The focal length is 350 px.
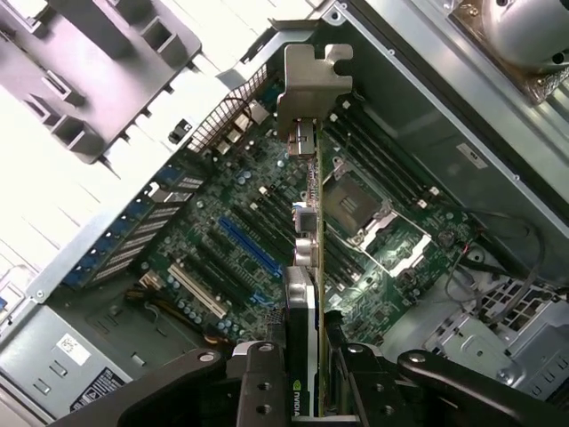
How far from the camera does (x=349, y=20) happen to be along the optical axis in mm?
263

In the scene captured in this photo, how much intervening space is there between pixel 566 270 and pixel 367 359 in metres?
0.350

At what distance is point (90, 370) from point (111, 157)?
256 mm

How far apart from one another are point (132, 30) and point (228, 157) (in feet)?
0.641

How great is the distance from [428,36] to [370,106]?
131mm

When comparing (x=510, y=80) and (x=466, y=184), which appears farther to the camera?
(x=510, y=80)

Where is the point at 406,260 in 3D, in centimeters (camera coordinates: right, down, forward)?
(13.2, 4.5, 37.3)

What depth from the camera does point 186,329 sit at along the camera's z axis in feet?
1.340

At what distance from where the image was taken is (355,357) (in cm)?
10.9

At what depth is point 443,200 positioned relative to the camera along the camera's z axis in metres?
0.412

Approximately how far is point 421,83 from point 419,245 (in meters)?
0.175

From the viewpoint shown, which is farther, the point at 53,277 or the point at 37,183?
the point at 37,183

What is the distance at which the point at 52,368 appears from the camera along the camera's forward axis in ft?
0.910

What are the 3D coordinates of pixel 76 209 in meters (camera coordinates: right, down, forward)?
(-0.259, -0.011, 0.433)

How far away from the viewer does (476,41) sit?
426mm

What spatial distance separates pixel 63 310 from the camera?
0.928 feet

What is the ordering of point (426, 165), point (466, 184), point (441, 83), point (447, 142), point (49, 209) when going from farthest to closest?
point (49, 209) > point (426, 165) > point (466, 184) > point (447, 142) > point (441, 83)

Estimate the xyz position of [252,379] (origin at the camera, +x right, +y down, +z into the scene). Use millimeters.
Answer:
(-8, 43, 93)

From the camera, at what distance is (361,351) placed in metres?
0.113

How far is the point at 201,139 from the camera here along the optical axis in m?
0.353

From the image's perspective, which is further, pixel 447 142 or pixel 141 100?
pixel 141 100

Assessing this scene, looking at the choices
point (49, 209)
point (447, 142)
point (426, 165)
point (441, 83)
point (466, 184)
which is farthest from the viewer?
point (49, 209)

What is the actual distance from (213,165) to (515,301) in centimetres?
35.0
